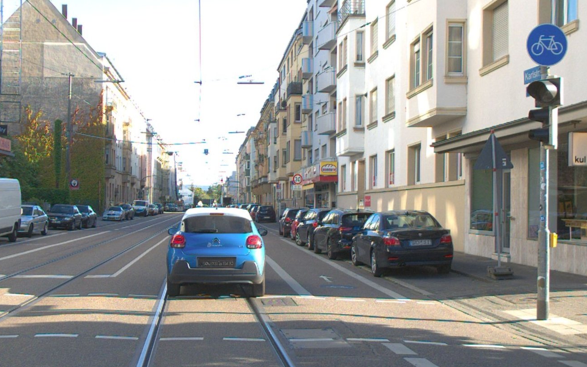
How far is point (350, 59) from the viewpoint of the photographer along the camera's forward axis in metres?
38.3

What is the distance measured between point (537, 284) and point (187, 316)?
288 inches

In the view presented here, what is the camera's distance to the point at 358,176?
3979 cm

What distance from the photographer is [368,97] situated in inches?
1472

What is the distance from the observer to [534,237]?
1811 centimetres

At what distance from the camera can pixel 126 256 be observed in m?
21.0

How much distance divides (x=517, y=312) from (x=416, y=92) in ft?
47.5

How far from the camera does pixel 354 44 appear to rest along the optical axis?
1510 inches

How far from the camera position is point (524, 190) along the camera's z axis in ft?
61.2

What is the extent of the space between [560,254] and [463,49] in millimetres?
8402

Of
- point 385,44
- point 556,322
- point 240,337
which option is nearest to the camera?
point 240,337

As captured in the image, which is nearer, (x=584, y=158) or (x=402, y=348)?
(x=402, y=348)

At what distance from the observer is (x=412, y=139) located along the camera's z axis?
2927cm

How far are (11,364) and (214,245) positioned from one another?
513 centimetres

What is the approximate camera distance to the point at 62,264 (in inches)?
729

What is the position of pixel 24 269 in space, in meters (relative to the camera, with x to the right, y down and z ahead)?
(-6.45, 1.96, 17.02)

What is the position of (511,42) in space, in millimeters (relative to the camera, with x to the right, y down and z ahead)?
(5995, -3702, 20553)

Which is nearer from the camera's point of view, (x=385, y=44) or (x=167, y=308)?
(x=167, y=308)

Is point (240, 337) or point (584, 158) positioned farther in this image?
point (584, 158)

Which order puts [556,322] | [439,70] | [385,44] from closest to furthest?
[556,322]
[439,70]
[385,44]

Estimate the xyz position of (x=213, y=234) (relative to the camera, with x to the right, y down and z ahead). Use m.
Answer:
(-1.29, 0.78, 11.67)

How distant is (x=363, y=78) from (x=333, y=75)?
8581 millimetres

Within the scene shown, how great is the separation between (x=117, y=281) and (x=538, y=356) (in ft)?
28.9
